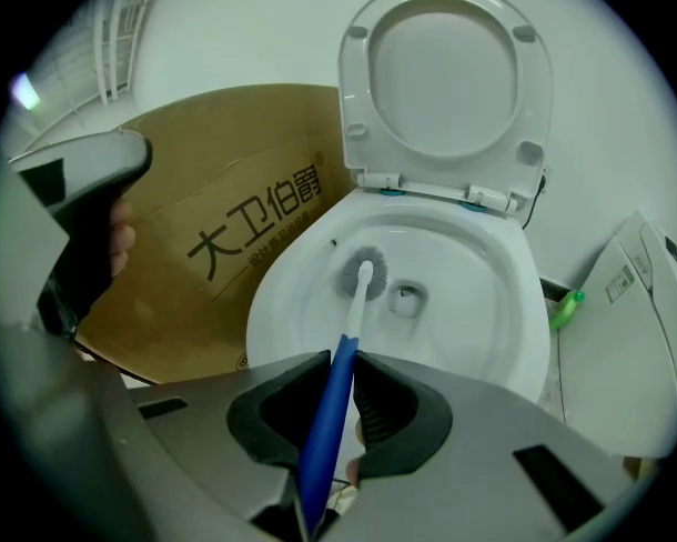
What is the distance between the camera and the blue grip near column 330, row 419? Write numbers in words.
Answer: seven centimetres
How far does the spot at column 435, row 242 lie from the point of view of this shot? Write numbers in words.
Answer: thirty-one centimetres
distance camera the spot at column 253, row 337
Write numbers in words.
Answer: fifteen centimetres
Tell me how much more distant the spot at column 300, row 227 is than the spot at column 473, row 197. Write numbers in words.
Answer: seventeen centimetres
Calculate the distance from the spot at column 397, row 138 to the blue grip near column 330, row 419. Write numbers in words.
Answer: thirty-six centimetres
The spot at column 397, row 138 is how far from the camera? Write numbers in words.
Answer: twenty-three centimetres
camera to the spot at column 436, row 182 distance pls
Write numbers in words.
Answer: twenty-six centimetres
